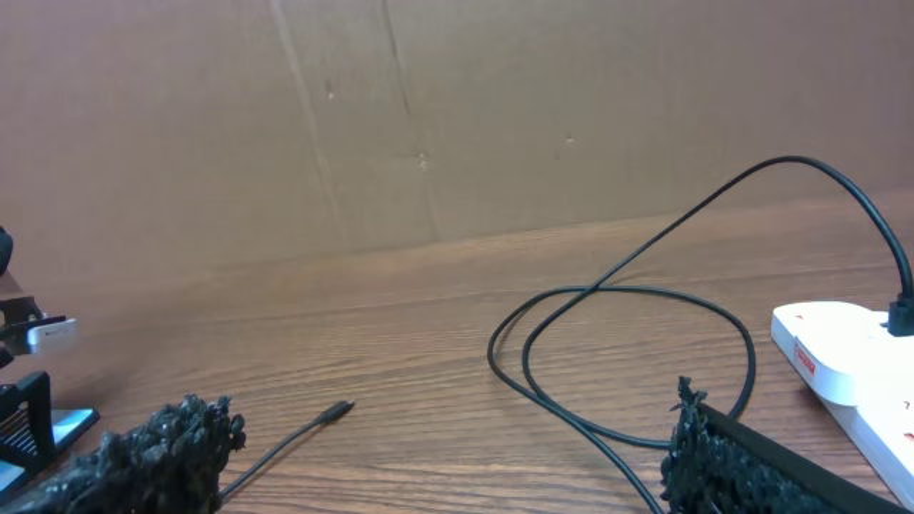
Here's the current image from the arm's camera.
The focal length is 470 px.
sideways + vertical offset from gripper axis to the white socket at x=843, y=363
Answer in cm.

Go 22 cm to the right and 9 cm down.

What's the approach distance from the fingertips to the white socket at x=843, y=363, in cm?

Around 14 cm to go.

